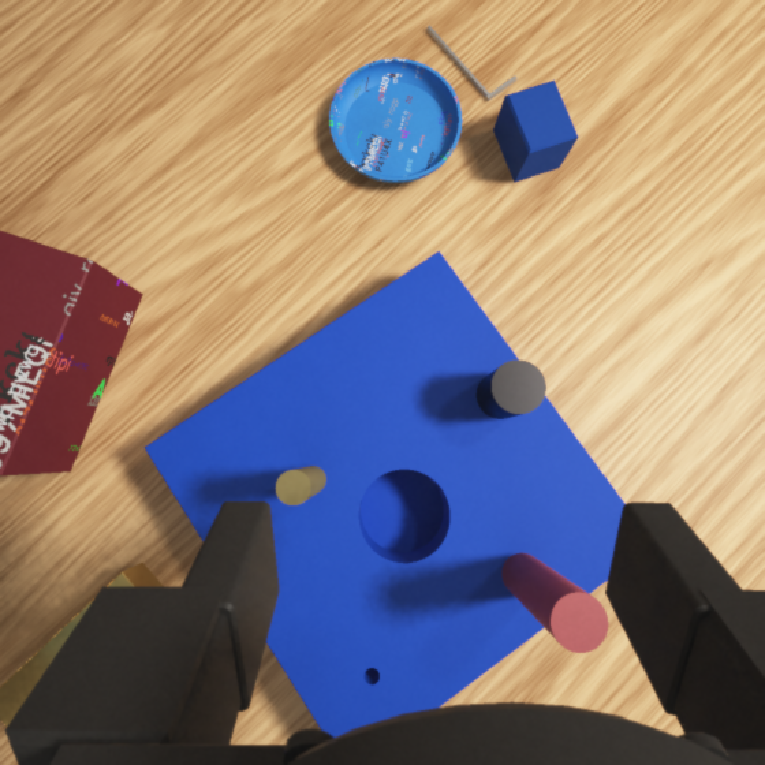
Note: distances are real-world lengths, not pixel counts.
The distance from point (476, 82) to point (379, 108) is 2 inches.
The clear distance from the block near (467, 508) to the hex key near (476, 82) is 4 inches.
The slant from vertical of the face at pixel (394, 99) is 90°.
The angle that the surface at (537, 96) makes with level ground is 0°.
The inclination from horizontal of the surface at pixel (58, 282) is 0°.
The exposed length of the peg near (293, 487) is 2 inches.
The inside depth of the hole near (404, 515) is 1 inch.
